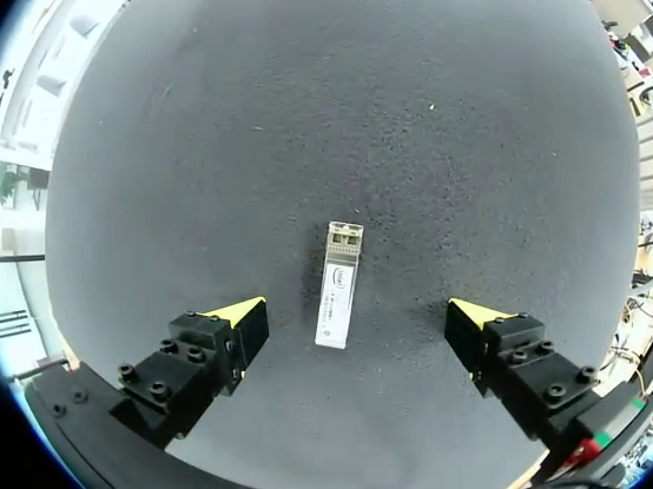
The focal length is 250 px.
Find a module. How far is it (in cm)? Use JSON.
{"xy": [338, 297], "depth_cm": 10.2}
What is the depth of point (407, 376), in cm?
10.4
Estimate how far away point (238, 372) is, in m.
0.068
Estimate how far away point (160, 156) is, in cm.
12.1
